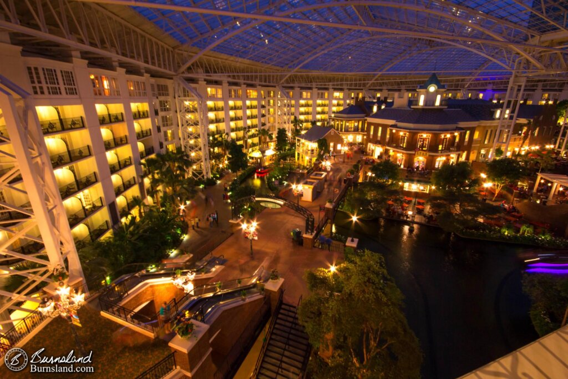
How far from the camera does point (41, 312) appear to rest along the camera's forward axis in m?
13.2

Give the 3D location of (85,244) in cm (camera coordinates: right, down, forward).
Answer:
(-1425, 399, 2006)

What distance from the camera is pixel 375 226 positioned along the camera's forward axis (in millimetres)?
34844

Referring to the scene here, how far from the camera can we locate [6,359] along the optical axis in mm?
11594

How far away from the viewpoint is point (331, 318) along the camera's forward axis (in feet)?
37.8

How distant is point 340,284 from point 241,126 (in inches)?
2243

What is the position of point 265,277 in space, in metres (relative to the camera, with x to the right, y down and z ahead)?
(-1.18, 5.60, 17.73)

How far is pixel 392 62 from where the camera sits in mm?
78875

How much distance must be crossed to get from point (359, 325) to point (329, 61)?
241 feet

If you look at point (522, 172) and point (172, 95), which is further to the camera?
point (172, 95)

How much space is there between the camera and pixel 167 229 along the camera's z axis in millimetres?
23422

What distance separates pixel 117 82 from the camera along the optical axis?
2812cm

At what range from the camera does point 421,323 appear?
66.4 ft

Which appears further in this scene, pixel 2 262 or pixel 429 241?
pixel 429 241

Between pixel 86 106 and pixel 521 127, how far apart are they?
72738 mm

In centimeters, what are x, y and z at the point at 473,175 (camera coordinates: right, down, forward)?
(3001, -220, 4422)

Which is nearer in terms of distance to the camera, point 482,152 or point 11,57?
point 11,57

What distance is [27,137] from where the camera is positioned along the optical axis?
44.5 feet

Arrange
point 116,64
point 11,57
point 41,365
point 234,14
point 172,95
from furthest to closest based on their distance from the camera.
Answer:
point 172,95 → point 116,64 → point 234,14 → point 11,57 → point 41,365

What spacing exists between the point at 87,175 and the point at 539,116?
74.7 metres

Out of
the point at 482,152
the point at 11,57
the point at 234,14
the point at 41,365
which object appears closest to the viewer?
the point at 41,365

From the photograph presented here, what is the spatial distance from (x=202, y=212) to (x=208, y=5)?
24686mm

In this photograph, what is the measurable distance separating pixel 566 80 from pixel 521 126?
35426 millimetres
